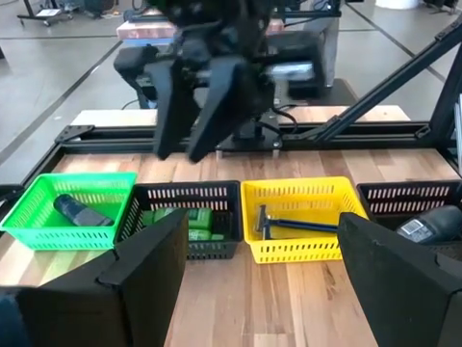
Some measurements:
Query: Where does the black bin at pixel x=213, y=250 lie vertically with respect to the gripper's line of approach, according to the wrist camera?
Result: down 165 mm
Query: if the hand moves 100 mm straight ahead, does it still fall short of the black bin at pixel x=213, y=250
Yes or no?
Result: yes
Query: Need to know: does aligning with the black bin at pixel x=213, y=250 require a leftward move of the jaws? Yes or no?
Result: yes
